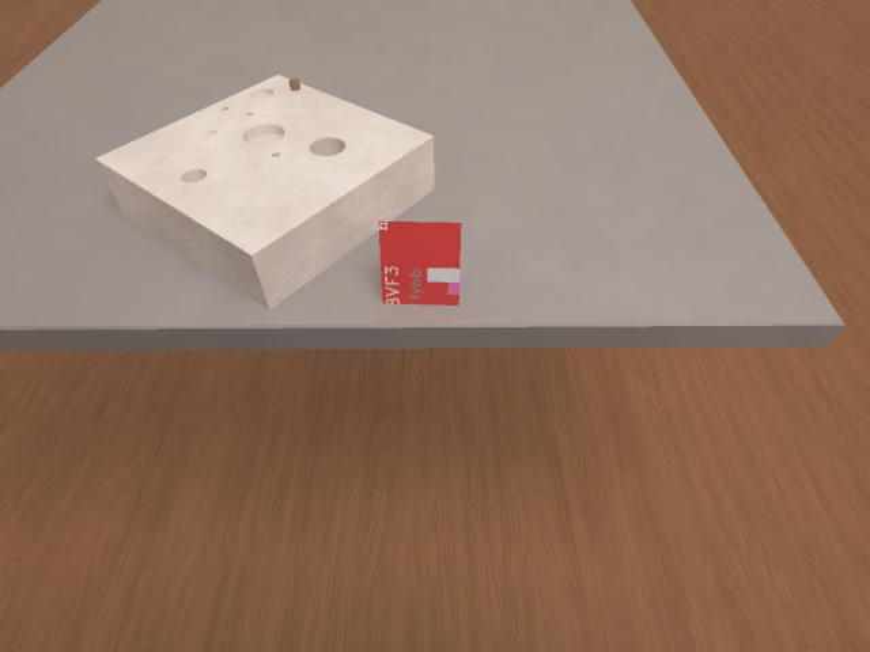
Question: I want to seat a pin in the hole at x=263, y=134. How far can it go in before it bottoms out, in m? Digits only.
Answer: 0.011

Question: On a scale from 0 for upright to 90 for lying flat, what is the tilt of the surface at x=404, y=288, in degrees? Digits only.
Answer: 18

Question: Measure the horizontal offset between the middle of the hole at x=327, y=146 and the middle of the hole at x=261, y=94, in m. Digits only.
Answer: 0.134

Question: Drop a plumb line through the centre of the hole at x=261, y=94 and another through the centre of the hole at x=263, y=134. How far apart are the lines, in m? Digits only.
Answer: 0.084

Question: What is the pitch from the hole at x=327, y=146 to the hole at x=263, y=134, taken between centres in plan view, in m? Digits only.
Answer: 0.067

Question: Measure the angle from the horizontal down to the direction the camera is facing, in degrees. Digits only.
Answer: 48

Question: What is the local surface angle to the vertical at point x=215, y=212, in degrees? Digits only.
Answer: 90

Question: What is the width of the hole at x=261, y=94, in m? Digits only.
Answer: 0.023

